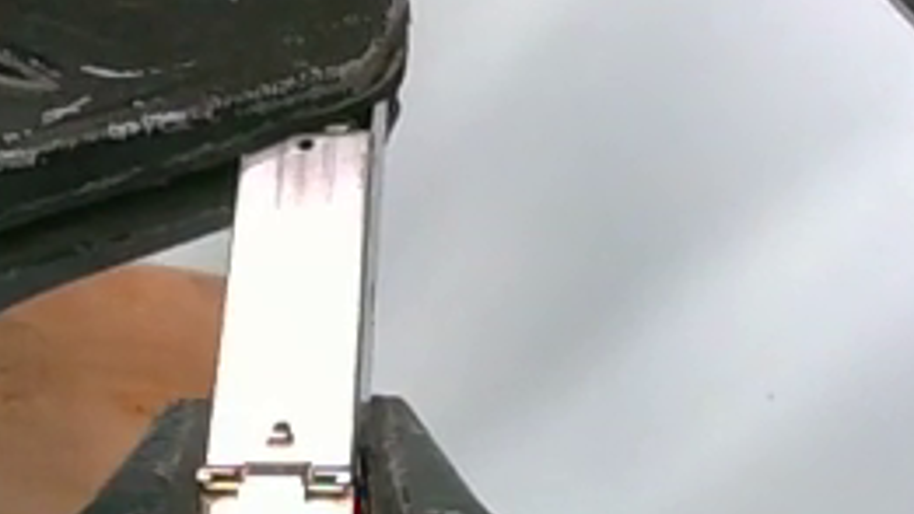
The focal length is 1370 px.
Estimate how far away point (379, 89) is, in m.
0.14
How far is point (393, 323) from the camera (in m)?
0.49
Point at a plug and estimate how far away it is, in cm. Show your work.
Location: (309, 267)
Edge pixels: (221, 330), (361, 339)
Size in the image = sqrt((361 - 221)^2 + (339 - 330)^2) = 140 px
Actual size: about 1.3 cm
Depth = focal length * actual size / size in the image = 1370 * 1.3 / 140 = 12.7 cm
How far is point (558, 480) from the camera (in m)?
0.46
